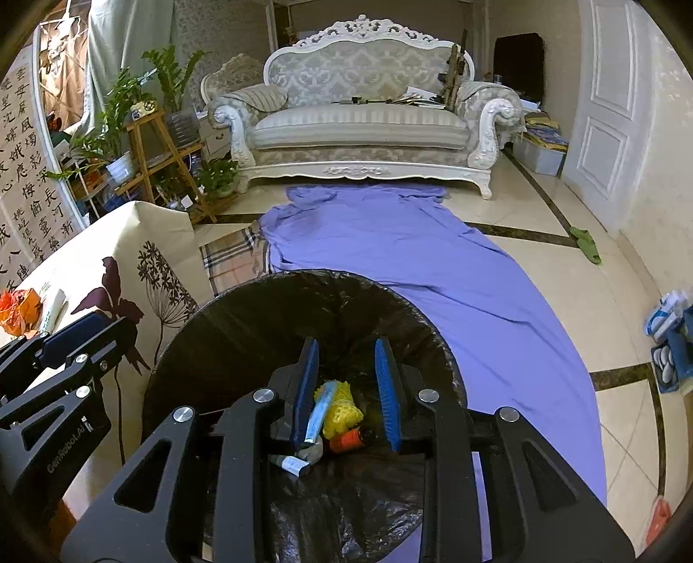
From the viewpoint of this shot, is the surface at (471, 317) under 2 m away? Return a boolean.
true

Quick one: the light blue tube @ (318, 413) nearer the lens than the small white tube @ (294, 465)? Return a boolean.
false

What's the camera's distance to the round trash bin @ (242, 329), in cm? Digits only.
27.0

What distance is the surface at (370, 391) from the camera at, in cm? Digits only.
30.6

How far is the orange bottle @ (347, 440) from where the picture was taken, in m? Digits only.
0.251

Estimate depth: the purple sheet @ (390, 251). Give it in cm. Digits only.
111.2

